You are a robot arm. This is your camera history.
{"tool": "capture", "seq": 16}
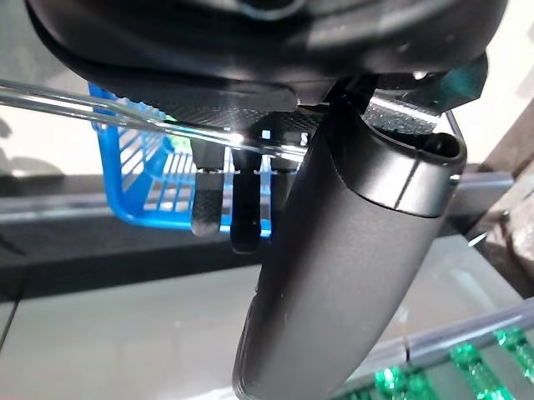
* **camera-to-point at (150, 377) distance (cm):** 66
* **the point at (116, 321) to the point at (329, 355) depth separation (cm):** 64
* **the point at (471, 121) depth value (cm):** 96
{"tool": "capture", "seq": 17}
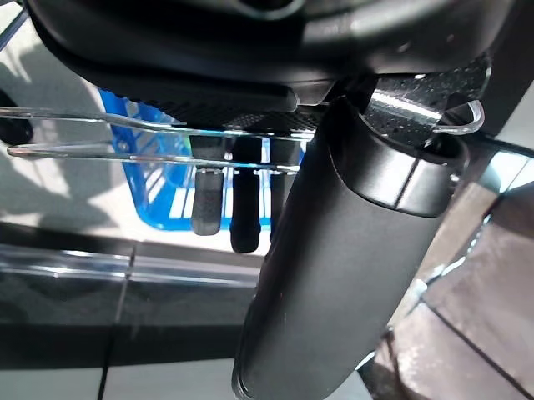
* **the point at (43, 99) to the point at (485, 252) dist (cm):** 129
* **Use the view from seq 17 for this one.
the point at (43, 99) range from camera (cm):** 53
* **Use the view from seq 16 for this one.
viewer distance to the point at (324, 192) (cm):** 7
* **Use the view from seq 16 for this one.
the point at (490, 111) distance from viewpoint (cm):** 95
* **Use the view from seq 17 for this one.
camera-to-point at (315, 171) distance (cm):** 7
